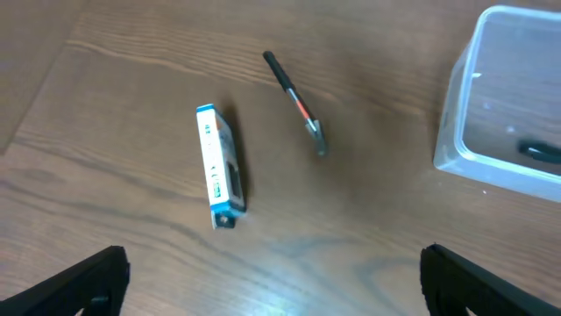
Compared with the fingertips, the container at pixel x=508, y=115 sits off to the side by 30.7 cm to the right.
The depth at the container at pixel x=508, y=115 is 38.2 cm.
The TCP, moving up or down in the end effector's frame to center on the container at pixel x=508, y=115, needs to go 4.3 cm down.
